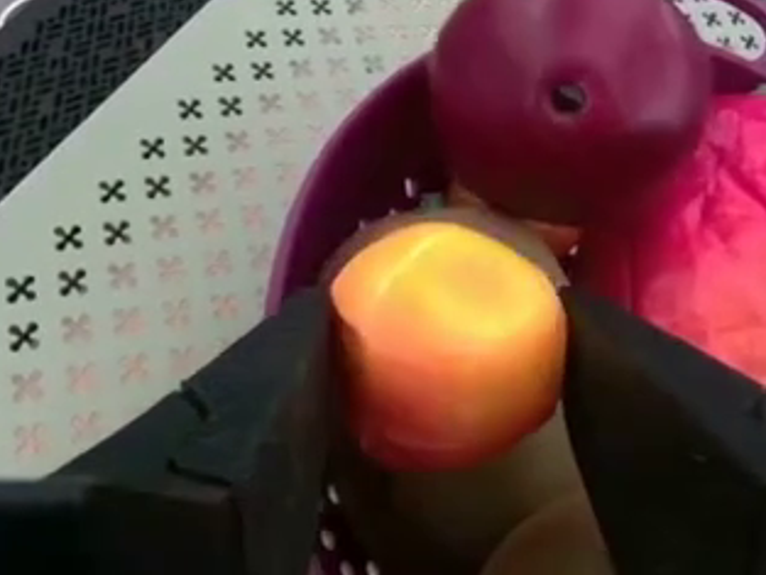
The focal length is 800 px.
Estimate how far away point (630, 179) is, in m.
0.13
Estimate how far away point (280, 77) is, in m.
0.22
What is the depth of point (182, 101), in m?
0.20
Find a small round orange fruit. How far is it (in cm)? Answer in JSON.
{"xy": [444, 299], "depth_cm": 9.2}
